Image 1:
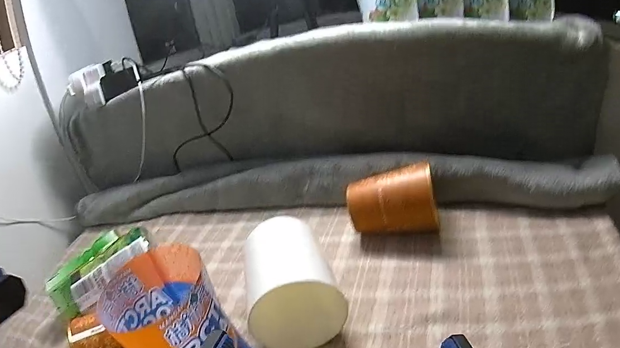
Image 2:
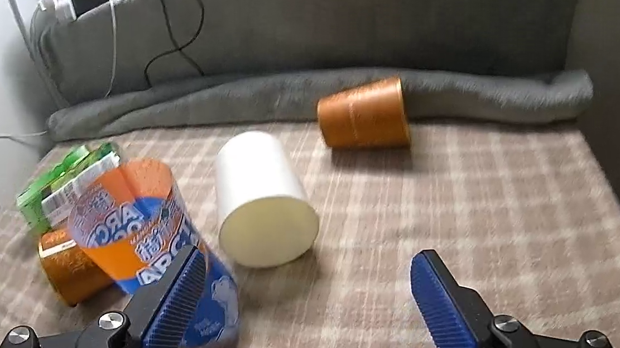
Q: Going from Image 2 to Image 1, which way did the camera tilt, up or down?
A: up
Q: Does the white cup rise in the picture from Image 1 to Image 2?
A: yes
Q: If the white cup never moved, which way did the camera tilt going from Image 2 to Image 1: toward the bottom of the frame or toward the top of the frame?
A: toward the top of the frame
